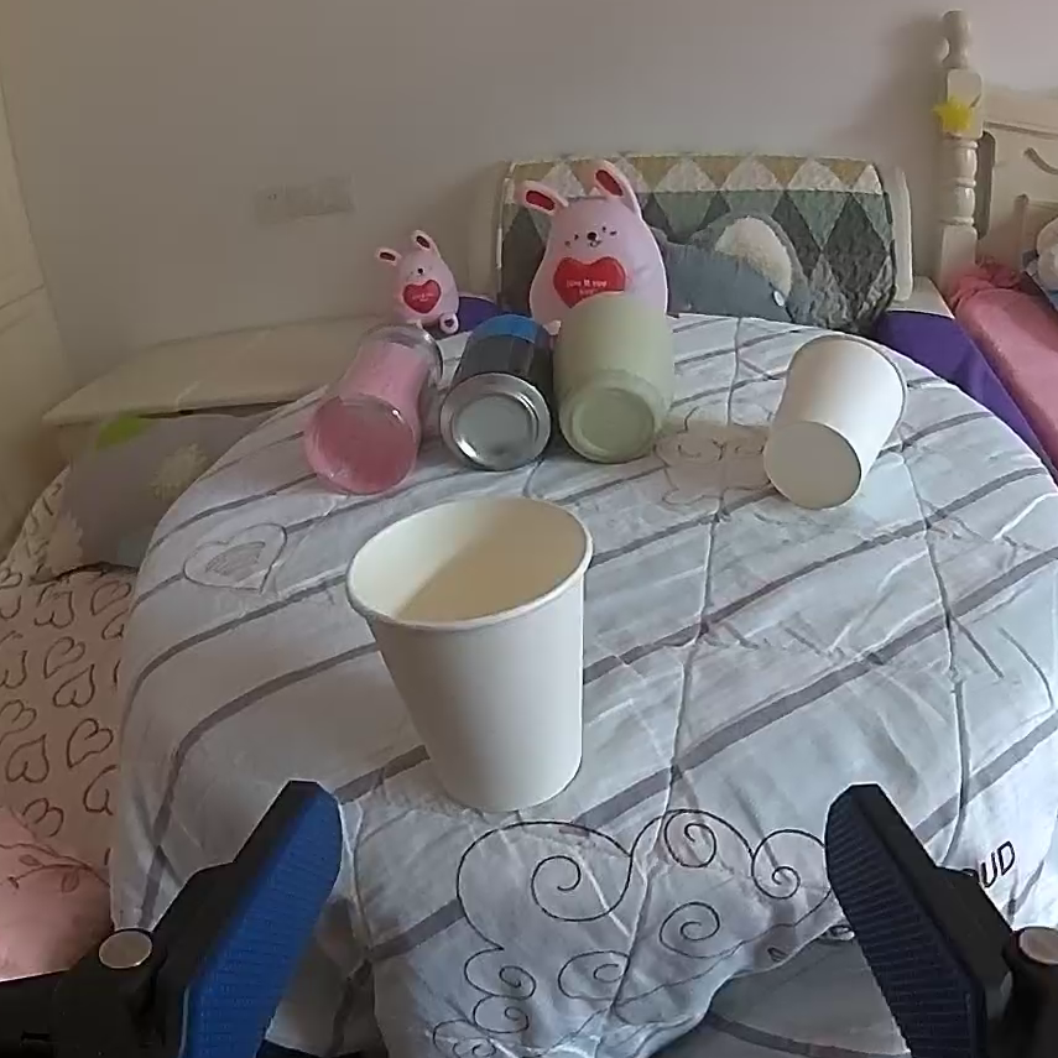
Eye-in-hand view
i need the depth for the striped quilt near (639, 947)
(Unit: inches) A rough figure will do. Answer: It's roughly 9 inches from the lens.
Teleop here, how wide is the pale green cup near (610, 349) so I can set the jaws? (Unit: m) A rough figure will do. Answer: I'd say 0.07 metres.
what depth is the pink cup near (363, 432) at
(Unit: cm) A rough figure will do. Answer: Approximately 41 centimetres.
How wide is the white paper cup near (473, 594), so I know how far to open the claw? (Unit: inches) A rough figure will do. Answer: Roughly 2 inches.
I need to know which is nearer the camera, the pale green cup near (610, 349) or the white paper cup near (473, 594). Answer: Looks like the white paper cup.
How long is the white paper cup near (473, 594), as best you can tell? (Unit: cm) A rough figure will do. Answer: Estimated 10 centimetres.
